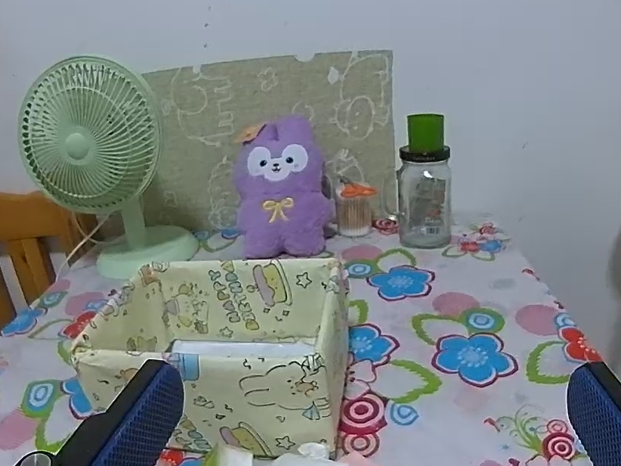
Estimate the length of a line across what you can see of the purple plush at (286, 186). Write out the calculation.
Physical span: about 12.7 cm
Edge pixels: (237, 189), (322, 184)
Apparent span = sqrt((322 - 237)^2 + (189 - 184)^2) = 85 px
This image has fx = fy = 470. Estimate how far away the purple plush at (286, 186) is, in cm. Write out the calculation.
Distance = focal length * physical span / apparent span = 470 * 12.7 / 85 = 70.2 cm
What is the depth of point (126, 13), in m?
0.644
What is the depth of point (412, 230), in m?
0.667
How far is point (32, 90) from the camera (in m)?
0.466
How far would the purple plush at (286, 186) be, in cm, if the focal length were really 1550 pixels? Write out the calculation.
Distance = focal length * physical span / apparent span = 1550 * 12.7 / 85 = 231.6 cm
